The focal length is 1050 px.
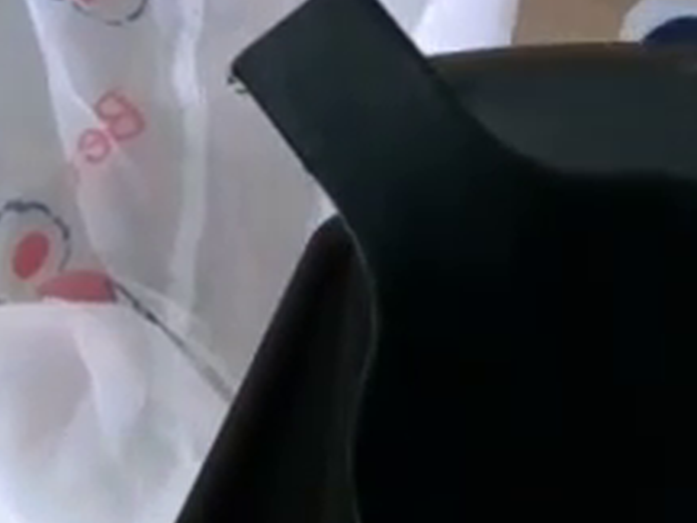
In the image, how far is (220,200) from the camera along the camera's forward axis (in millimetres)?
334

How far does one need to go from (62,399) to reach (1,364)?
0.024 m

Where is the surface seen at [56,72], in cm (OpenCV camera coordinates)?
(-9.3, -6.1, 35.2)

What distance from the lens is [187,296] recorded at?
33.5cm

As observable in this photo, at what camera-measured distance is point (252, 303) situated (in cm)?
32.4

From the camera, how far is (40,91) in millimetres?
376

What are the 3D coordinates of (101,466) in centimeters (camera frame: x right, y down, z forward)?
(-7.7, 6.5, 33.6)

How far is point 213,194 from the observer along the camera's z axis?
336 mm

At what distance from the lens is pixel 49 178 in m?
0.372

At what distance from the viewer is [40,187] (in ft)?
1.229

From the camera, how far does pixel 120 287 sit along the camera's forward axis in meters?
0.341

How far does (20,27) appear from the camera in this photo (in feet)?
1.243

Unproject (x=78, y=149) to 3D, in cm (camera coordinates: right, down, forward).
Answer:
(-8.5, -3.6, 34.8)
